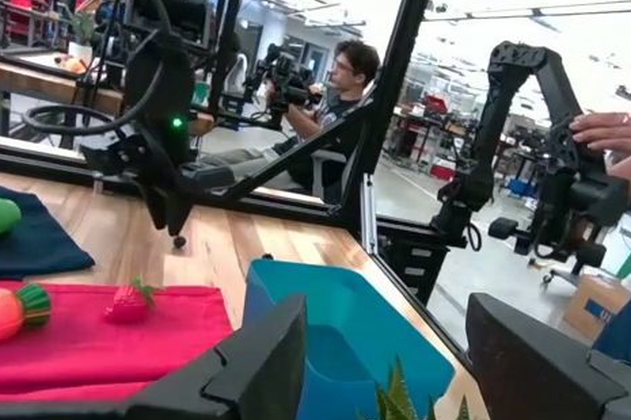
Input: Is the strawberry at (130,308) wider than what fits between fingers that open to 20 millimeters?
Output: yep
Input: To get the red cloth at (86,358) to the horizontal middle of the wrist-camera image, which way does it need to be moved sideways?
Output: right
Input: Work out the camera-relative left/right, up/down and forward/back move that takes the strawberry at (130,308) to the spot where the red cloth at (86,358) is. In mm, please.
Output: left: 4 millimeters / down: 29 millimeters / back: 60 millimeters
